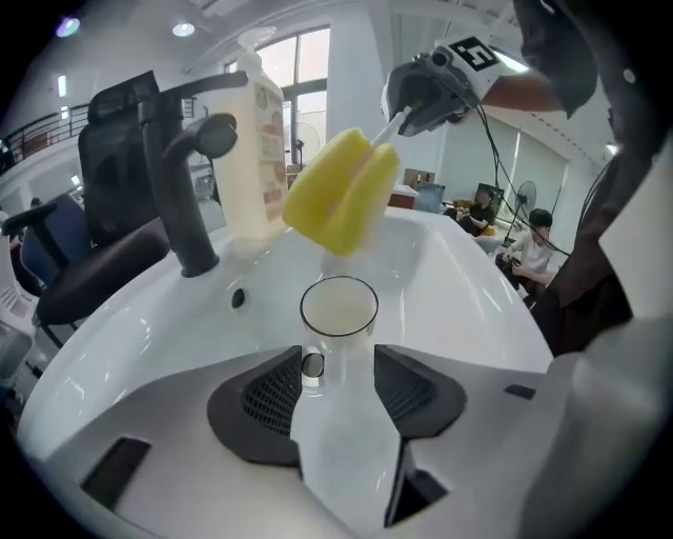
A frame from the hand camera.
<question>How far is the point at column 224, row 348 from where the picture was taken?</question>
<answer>Roughly 130 millimetres from the viewpoint.</answer>
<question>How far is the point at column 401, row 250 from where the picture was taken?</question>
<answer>Roughly 326 millimetres from the viewpoint.</answer>
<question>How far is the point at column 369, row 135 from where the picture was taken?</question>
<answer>Roughly 2568 millimetres from the viewpoint.</answer>
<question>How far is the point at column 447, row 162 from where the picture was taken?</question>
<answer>Roughly 2452 millimetres from the viewpoint.</answer>
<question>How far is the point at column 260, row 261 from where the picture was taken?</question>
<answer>Roughly 185 millimetres from the viewpoint.</answer>
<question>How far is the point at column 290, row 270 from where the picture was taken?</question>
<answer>Roughly 243 millimetres from the viewpoint.</answer>
